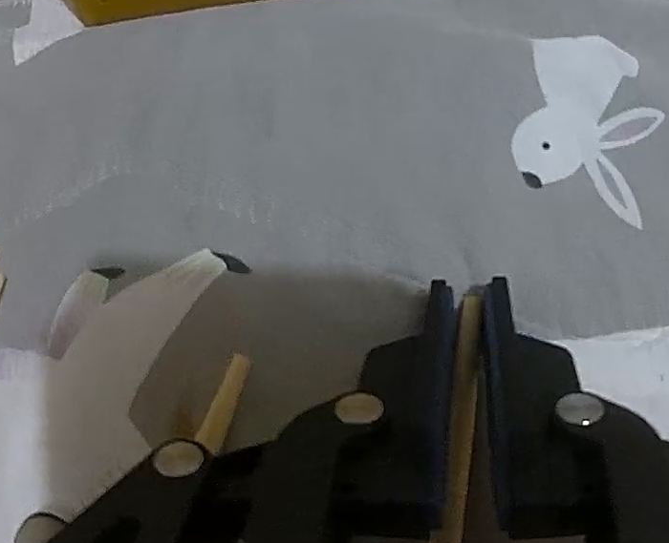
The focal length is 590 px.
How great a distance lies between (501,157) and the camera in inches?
5.70

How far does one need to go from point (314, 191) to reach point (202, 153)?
38 millimetres

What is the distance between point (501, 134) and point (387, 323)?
60 millimetres

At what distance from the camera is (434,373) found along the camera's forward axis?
9.3 centimetres

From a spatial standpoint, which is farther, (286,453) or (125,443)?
(125,443)

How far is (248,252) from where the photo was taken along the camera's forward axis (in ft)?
0.482

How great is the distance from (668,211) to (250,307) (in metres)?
0.104

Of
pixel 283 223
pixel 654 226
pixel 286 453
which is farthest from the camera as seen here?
pixel 283 223

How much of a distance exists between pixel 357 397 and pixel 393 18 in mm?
135

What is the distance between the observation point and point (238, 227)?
0.151 meters

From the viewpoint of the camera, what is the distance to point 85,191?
16.8 cm

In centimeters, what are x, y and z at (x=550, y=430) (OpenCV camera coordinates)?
(2.9, 2.4, 7.8)

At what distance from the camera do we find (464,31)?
16.8cm

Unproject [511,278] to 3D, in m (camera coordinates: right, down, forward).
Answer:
(0.040, 0.002, 0.130)

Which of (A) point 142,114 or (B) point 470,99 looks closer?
(B) point 470,99

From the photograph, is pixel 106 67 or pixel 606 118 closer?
pixel 606 118

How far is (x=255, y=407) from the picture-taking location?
0.422 feet

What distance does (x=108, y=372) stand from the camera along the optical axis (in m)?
0.139

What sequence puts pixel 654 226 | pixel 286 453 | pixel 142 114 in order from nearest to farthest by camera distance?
pixel 286 453, pixel 654 226, pixel 142 114

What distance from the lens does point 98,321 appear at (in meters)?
0.146

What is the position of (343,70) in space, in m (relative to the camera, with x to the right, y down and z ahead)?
(0.002, -0.060, 0.170)

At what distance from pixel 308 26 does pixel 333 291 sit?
9.6cm

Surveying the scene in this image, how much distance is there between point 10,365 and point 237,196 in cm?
8.2
